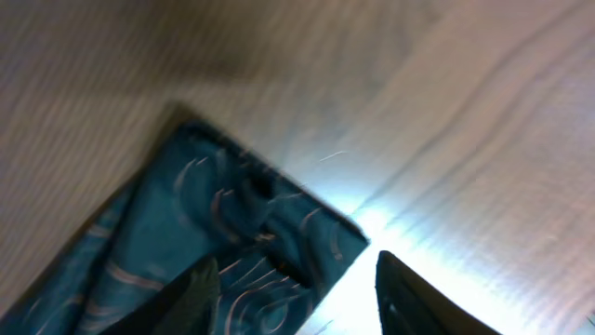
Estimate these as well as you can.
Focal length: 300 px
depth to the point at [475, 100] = 7.5 inches
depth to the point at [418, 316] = 2.4 inches
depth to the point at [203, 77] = 6.5 inches
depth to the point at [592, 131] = 8.1 inches
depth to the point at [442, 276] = 8.7 inches
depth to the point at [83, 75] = 6.2 inches
